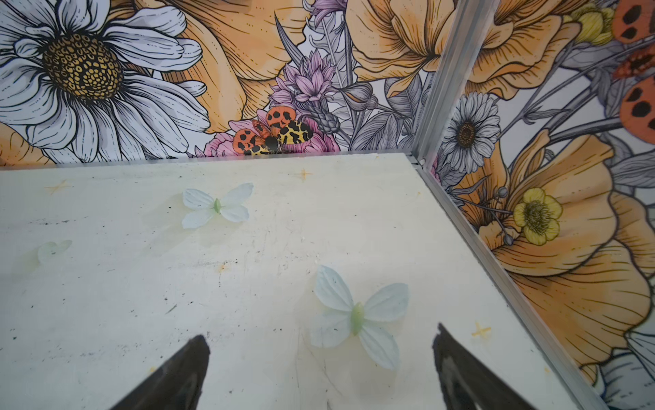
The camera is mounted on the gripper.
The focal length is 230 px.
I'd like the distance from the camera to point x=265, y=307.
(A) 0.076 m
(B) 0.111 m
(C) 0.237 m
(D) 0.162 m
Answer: C
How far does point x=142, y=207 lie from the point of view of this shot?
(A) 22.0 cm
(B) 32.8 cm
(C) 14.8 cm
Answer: B
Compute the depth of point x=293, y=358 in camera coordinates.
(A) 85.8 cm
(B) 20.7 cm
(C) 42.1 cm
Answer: B
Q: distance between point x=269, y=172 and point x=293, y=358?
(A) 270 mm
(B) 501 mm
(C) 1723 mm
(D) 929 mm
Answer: A
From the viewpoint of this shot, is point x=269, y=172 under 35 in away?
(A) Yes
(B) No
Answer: A
